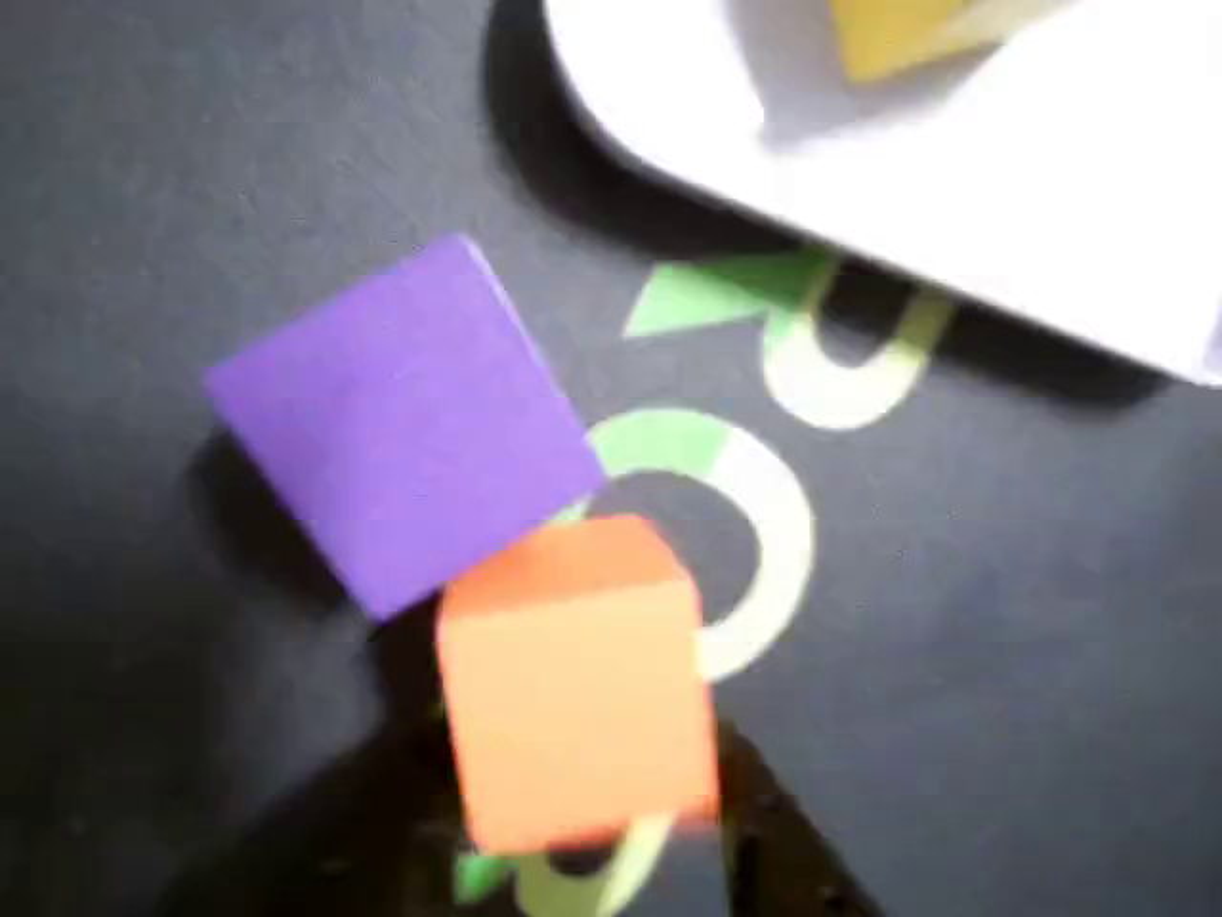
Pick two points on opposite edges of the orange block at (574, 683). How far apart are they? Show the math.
Physical span ≈ 2.8 cm
Opposite edges: (448, 703), (695, 664)
Span in the image = √((695 − 448)² + (703 − 664)²) = 250 px
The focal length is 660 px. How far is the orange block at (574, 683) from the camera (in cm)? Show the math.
Depth = focal length × physical span ÷ span in the image = 660 × 2.8 ÷ 250 = 7.4 cm
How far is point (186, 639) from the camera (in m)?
0.092
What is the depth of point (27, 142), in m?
0.075
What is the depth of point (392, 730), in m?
0.099
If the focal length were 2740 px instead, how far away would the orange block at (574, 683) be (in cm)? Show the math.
Depth = focal length × physical span ÷ span in the image = 2740 × 2.8 ÷ 250 = 30.7 cm
